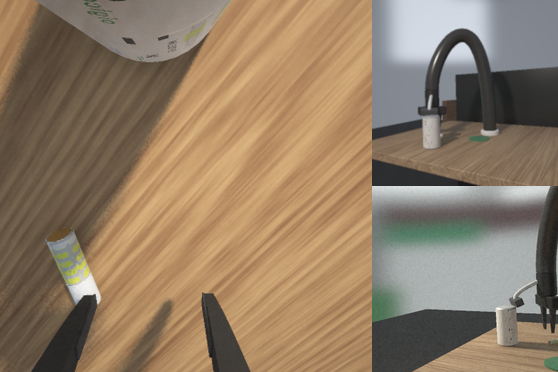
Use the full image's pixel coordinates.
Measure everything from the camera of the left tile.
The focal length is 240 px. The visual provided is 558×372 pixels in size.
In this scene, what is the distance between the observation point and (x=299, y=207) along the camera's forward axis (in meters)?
0.142

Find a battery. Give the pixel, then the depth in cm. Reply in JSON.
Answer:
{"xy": [72, 264], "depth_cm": 13.1}

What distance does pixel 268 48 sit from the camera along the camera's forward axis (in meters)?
0.110

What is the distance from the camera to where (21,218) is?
0.436 feet

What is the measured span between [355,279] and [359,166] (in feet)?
0.260

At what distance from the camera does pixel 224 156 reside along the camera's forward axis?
0.128 meters

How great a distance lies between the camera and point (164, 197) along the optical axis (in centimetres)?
13.4

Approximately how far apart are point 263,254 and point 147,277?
74 mm

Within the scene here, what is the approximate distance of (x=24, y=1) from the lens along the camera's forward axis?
96mm

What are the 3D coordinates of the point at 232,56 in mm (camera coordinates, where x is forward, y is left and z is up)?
(110, -21, 59)

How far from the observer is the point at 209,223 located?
142 millimetres

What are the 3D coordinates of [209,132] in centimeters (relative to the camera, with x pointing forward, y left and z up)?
(12.2, -1.2, 2.7)

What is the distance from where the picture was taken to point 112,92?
0.367 ft
